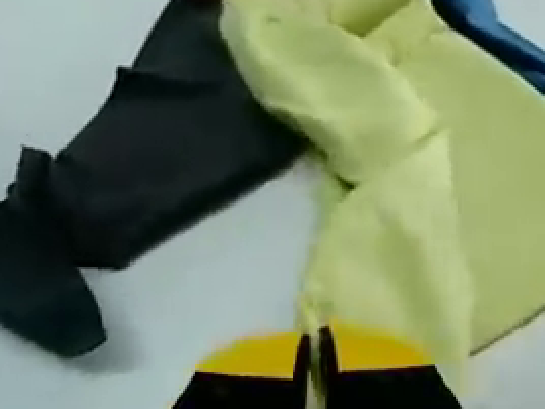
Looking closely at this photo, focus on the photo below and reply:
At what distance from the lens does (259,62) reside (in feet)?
0.808

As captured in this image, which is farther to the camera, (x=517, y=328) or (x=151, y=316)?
(x=151, y=316)

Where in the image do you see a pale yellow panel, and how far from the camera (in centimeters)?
(456,178), 20.1 centimeters

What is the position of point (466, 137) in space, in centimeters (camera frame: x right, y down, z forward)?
(10.5, -3.4, 21.5)

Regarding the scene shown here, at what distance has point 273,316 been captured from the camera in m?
0.180

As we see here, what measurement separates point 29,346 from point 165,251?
0.086 metres

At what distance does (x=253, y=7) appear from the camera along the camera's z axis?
0.294 meters

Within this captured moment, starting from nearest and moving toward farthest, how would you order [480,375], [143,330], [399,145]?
[480,375]
[143,330]
[399,145]

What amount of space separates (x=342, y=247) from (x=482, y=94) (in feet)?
0.465

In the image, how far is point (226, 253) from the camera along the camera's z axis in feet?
0.660

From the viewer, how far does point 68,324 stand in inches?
6.34

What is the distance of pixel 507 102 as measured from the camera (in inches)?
8.77

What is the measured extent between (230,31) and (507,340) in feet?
0.823

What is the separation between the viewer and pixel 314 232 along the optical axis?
20.3 cm

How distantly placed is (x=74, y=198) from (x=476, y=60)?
25.8 cm

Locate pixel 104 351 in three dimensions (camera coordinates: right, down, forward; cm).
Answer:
(-7.4, 6.7, 17.5)

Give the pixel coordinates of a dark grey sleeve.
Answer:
(110, 178)

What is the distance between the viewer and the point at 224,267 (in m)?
0.196

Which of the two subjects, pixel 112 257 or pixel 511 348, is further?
pixel 112 257
